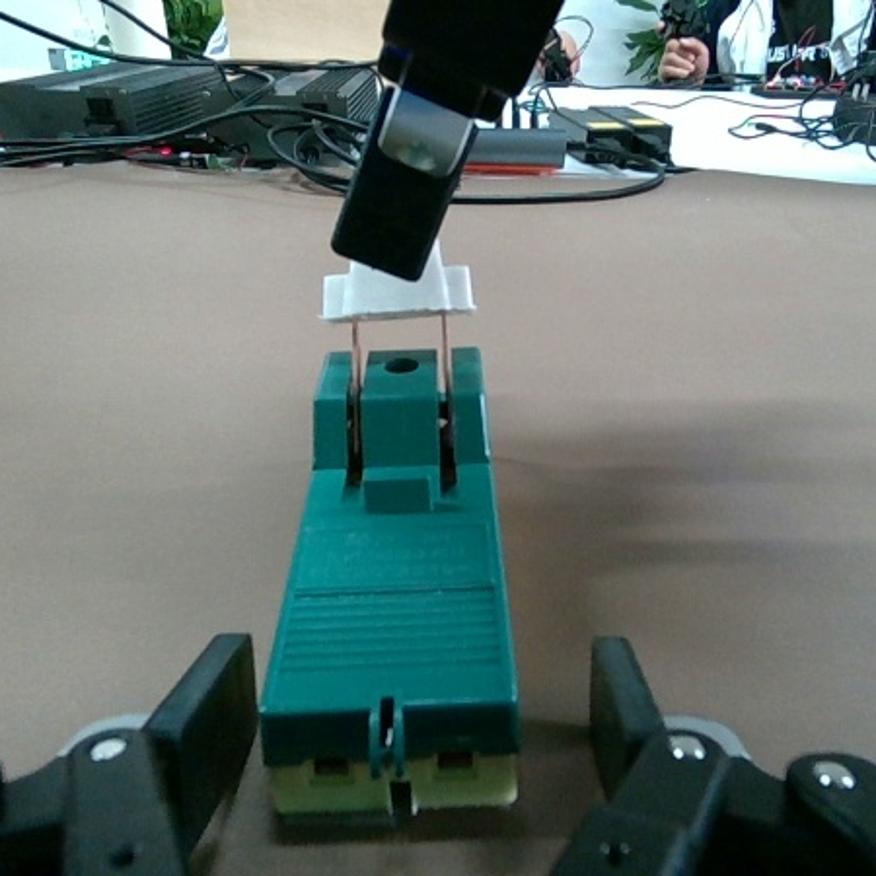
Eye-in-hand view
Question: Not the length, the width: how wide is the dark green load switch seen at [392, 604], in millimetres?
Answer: around 43 mm

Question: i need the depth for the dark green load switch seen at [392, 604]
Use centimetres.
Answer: around 14.4 cm

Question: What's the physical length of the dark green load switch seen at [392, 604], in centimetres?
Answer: around 10.8 cm

